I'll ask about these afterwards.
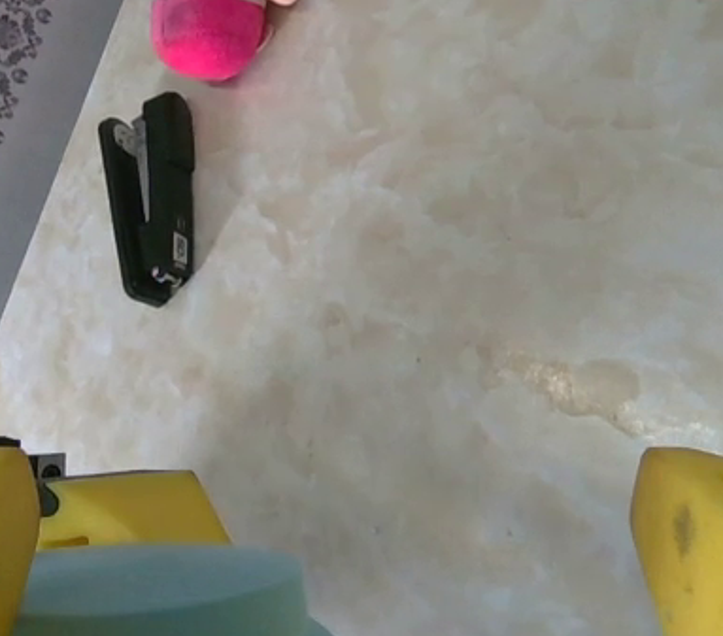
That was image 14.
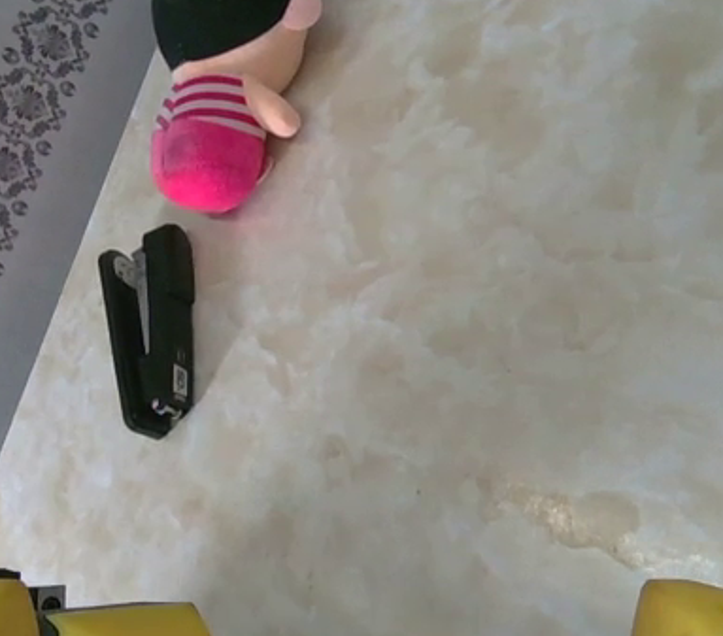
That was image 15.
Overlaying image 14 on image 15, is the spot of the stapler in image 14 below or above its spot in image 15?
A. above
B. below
A. above
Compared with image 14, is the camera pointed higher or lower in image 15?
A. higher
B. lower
A. higher
